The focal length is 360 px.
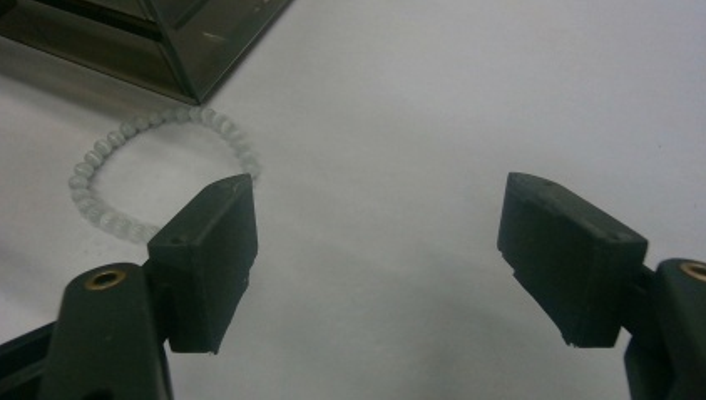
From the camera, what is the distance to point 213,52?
0.147 metres

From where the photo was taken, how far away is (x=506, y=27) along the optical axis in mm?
185

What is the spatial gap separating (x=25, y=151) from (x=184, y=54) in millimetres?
77

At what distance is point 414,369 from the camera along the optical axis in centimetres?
10.8

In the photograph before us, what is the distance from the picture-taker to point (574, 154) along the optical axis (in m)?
0.147

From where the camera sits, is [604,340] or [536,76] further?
[536,76]

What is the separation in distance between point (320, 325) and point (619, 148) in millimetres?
140

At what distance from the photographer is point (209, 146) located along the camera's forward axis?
0.145 meters

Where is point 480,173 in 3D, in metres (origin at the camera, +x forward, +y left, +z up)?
(0.142, -0.050, 0.010)

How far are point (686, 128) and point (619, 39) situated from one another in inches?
2.28

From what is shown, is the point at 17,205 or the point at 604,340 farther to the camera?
the point at 17,205

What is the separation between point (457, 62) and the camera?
17.1 cm

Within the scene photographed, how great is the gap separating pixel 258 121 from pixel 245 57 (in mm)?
40

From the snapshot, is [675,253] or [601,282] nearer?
[601,282]

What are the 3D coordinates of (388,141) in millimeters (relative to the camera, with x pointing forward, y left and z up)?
(148, -15, 24)

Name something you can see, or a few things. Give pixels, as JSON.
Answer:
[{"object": "white bead bracelet", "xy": [124, 178]}]

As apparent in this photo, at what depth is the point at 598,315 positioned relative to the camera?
7.1 cm

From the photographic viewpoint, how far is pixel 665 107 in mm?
161
